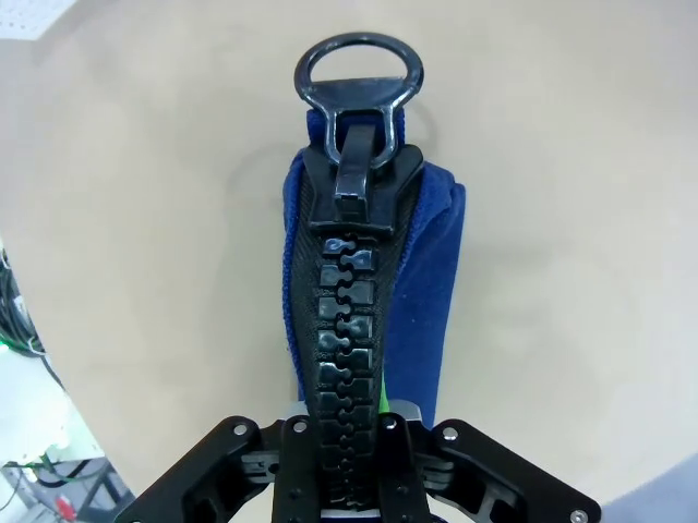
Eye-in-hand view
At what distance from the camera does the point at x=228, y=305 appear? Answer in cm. 22 centimeters or so.
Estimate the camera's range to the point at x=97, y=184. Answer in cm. The camera is 21 centimeters from the point at x=97, y=184.
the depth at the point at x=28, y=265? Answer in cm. I'd say 23 centimeters.
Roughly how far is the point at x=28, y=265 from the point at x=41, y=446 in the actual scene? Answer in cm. approx 35 centimeters
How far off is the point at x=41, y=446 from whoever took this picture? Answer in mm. About 393 millimeters from the camera.
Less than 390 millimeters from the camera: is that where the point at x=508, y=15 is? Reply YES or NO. YES
